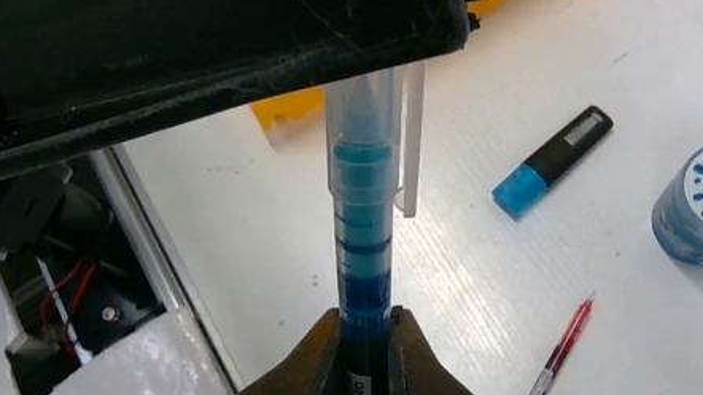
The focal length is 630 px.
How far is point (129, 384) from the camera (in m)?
0.46
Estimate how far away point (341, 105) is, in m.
0.09
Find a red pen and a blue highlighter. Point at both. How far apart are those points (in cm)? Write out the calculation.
Red pen: pixel (567, 341), depth ~ 42.9 cm
Blue highlighter: pixel (557, 156), depth ~ 46.0 cm
Difference in the image plane ~ 13.1 cm
Depth difference = 46.0 - 42.9 = 3.1 cm
Straight-line distance = sqrt(difference in the image plane**2 + depth difference**2) = sqrt(13.1**2 + 3.1**2) = 13.5 cm
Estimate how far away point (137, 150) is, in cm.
52.9
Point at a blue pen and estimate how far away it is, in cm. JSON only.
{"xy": [363, 105], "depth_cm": 9.2}
